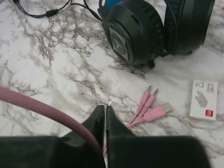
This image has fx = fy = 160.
From one end to the other, the small white box seen at (204,100) is roughly 5.4 cm.
The z-distance from the camera to the small white box seen at (204,100) is 21.1 cm.
